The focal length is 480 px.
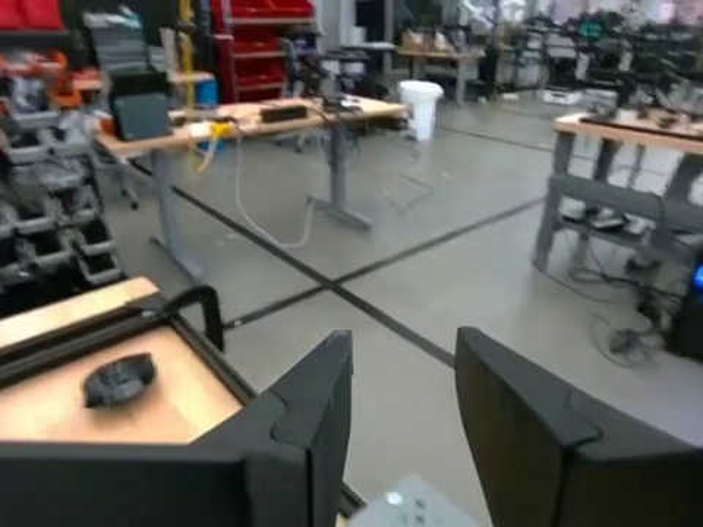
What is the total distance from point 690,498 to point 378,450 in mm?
1643

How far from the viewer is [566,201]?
2.70 metres

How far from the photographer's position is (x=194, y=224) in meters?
3.20

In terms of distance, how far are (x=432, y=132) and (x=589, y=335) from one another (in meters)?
3.73

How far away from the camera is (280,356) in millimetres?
1995

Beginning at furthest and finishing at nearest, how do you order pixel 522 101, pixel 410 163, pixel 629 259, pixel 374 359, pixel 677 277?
pixel 522 101 → pixel 410 163 → pixel 629 259 → pixel 677 277 → pixel 374 359

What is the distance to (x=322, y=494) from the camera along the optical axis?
0.07 m

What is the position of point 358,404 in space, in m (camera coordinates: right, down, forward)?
(0.024, 0.523, 1.751)

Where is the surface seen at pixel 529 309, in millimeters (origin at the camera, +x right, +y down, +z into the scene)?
(874, 227, 2321)

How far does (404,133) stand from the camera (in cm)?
528.8

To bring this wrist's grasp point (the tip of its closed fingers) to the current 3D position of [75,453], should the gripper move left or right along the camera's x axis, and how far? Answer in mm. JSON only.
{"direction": "left", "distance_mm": 32}

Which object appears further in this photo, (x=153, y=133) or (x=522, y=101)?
(x=522, y=101)

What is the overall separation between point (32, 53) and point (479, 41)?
5.51 metres

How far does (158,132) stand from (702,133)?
2380mm

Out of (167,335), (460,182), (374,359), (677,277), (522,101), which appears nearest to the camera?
(167,335)

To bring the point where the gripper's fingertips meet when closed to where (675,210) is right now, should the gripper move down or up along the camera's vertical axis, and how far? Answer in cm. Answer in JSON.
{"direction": "up", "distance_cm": 26.0}

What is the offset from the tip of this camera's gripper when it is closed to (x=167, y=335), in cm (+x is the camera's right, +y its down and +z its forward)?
(-29.5, 9.3, 62.3)

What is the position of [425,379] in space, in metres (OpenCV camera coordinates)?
(0.293, 0.461, 1.876)

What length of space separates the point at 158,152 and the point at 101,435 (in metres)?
2.15

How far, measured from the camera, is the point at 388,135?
535.7cm

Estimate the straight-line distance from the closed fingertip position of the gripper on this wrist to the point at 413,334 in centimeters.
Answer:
206.8

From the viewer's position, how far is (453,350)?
2.04 m

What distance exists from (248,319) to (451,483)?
1.18m

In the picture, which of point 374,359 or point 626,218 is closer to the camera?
point 374,359

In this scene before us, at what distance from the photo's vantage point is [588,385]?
184.9 centimetres

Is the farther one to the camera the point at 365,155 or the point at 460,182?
the point at 365,155

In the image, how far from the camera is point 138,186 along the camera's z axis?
3765 mm
